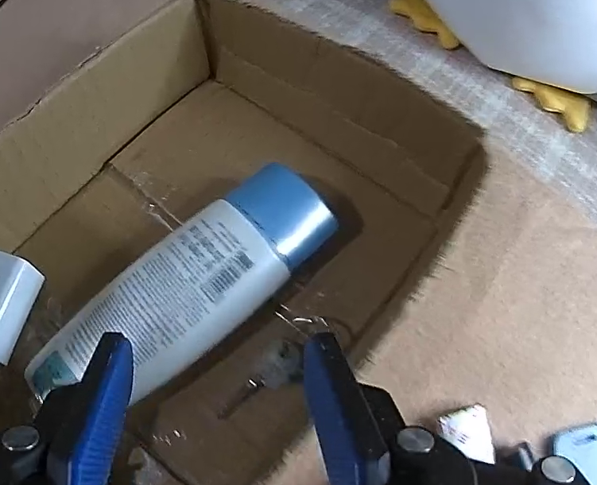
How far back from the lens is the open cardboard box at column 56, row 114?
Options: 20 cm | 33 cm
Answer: 20 cm
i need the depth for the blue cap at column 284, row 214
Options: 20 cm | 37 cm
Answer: 20 cm
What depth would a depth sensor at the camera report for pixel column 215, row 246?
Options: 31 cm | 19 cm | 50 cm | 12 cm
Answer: 19 cm
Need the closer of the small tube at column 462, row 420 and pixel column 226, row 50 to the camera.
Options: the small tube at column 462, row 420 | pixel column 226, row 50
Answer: the small tube at column 462, row 420
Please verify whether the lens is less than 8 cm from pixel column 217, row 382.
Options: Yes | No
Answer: No
